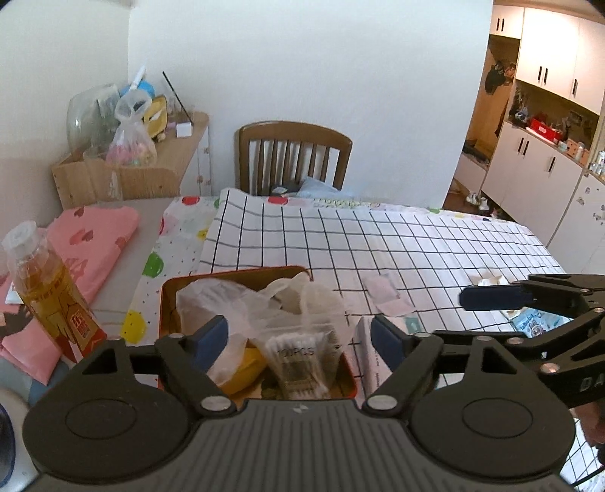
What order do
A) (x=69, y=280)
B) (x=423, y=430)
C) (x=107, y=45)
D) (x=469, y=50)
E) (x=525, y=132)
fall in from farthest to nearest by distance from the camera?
1. (x=525, y=132)
2. (x=469, y=50)
3. (x=107, y=45)
4. (x=69, y=280)
5. (x=423, y=430)

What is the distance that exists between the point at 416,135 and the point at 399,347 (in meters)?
1.379

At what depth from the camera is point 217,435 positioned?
0.047 meters

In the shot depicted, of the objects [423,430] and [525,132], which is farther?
[525,132]

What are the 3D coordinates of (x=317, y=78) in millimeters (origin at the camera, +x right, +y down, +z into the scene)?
(70, -710, 1004)

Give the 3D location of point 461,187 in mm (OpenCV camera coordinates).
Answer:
(1796, -719, 2723)

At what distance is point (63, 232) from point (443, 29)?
156.0 cm

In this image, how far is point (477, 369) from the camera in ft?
0.215

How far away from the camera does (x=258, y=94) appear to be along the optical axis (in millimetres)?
1014

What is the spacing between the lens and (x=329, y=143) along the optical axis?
41.61 inches

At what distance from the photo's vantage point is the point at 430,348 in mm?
86

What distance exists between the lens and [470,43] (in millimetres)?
906

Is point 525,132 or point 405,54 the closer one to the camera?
point 405,54

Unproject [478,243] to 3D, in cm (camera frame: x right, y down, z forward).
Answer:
(42.1, -1.9, 57.4)

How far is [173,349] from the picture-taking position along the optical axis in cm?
8.6

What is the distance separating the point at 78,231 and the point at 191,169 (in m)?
0.389

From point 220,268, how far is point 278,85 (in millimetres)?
908

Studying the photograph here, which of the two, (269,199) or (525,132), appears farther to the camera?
(525,132)

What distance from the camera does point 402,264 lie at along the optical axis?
484 mm

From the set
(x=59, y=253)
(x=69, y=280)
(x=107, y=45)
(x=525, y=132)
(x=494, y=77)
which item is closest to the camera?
(x=69, y=280)

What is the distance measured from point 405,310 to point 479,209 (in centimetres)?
264.7

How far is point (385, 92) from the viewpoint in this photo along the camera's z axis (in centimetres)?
107.5

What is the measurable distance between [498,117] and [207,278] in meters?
3.345
